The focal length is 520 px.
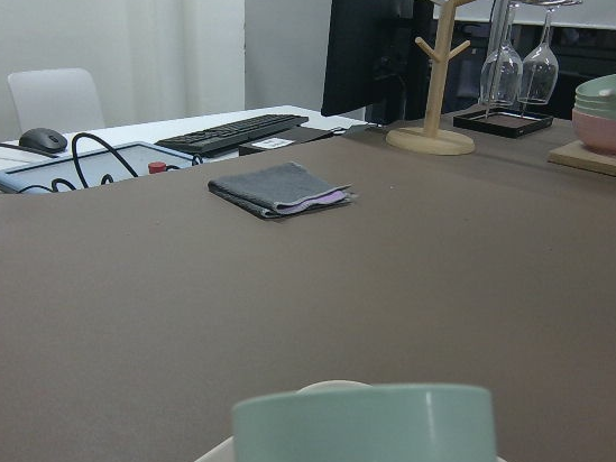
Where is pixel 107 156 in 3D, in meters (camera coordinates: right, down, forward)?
(-0.367, -0.136, 0.972)

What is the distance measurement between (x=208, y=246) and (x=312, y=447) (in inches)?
14.66

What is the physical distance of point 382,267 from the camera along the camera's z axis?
44.3 centimetres

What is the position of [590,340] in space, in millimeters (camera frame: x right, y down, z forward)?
(195, 75, 351)

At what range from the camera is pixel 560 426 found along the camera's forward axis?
10.79 inches

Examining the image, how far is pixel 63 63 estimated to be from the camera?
2.311m

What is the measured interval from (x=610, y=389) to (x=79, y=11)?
8.277 feet

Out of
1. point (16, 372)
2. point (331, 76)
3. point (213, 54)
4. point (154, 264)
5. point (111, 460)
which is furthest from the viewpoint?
point (213, 54)

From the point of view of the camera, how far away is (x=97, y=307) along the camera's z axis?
1.207 ft

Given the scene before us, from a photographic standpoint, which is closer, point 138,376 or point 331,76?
point 138,376

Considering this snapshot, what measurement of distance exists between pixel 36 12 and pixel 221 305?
7.540 feet

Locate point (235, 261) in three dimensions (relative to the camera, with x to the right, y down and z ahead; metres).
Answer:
(-0.061, 0.026, 0.441)

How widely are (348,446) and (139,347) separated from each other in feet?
0.819

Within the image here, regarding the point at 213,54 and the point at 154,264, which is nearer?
the point at 154,264

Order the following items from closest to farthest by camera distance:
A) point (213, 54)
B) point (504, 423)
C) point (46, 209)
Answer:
point (504, 423) < point (46, 209) < point (213, 54)

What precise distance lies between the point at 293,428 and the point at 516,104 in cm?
107.0

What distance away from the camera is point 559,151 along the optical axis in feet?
2.632

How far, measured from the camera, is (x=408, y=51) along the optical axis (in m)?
1.113

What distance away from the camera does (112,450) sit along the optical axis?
25.1 cm

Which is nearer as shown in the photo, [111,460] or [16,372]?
[111,460]

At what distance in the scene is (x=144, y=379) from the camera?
300 millimetres

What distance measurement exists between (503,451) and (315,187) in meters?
0.389

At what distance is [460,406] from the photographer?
0.114 m
